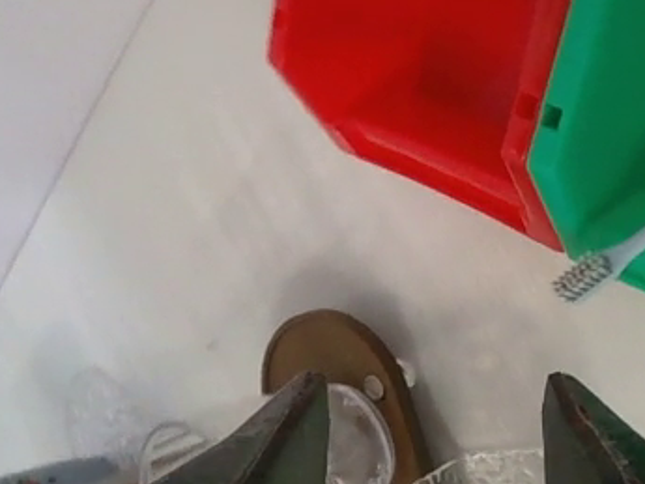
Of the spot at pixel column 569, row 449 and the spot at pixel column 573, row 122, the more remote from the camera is the spot at pixel column 573, row 122.
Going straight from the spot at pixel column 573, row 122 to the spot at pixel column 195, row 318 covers 339 mm.
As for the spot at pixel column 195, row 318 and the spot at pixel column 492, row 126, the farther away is the spot at pixel column 195, row 318.
